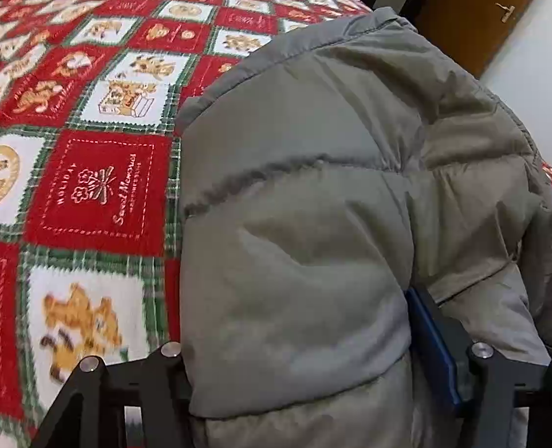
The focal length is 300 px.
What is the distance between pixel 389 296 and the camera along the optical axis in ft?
0.289

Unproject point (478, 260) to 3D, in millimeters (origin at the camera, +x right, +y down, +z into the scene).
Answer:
(82, 16, 104)

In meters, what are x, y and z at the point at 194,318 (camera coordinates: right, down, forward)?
(-0.024, 0.027, 0.084)

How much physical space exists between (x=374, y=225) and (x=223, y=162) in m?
0.055

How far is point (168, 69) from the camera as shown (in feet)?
0.782

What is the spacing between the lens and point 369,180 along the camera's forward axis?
0.100m

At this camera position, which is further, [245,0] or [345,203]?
[245,0]

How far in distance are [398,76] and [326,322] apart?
0.342ft

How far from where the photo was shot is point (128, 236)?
138mm

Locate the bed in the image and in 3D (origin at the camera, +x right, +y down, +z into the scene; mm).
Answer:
(91, 187), at (-105, -19, 147)

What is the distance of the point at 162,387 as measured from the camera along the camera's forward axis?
0.066 m

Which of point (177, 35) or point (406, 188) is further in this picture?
point (177, 35)

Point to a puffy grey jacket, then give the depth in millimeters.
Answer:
(322,216), 88 millimeters

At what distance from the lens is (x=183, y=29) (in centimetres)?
29.2

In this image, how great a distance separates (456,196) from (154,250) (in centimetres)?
13.6

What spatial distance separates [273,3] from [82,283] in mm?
492

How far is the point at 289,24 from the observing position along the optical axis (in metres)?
0.363

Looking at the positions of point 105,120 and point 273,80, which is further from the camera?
point 105,120

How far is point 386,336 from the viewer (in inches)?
3.27
